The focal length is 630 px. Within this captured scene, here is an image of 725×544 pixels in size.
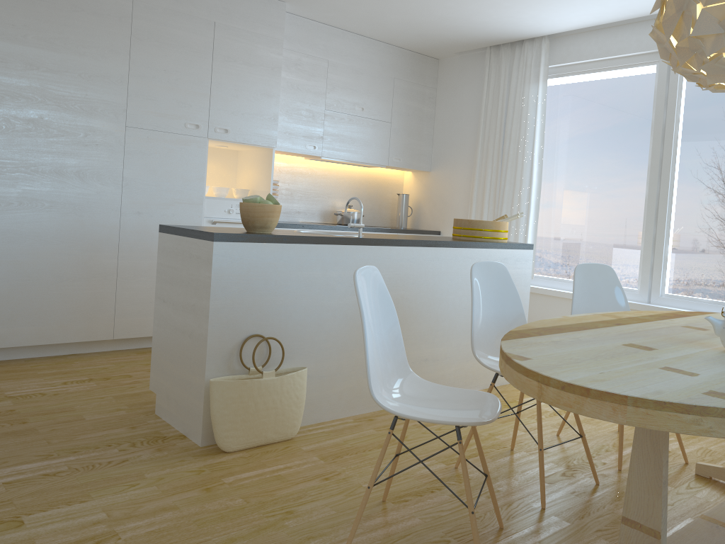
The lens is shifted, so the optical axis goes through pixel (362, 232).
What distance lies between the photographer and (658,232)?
186 inches

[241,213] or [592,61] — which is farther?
[592,61]

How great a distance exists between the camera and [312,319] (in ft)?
10.2

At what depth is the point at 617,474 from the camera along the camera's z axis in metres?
2.80

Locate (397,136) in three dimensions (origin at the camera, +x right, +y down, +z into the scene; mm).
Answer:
(343, -940, 6130)

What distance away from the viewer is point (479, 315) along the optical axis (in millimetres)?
2772

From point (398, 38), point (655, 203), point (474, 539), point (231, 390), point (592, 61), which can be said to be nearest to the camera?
point (474, 539)

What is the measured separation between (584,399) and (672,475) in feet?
5.94

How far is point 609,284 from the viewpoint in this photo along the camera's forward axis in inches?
133

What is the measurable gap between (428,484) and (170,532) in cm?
103

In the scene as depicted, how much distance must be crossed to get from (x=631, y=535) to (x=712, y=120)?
3635 millimetres

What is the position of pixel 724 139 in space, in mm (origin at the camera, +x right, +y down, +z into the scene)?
(2563, -660, 4434)

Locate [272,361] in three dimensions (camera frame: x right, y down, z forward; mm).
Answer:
(-426, 615, 2984)

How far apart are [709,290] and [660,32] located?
290 cm

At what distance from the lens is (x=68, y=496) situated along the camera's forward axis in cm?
223

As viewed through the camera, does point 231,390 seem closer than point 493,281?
Yes

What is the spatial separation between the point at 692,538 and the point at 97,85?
13.1 ft

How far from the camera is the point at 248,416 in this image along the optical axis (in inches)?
108

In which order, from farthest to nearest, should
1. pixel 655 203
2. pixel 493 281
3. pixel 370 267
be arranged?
pixel 655 203, pixel 493 281, pixel 370 267

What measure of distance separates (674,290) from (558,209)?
3.83 feet

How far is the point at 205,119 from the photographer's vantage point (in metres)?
4.60

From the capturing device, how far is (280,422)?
2.86 meters

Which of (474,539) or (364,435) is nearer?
(474,539)
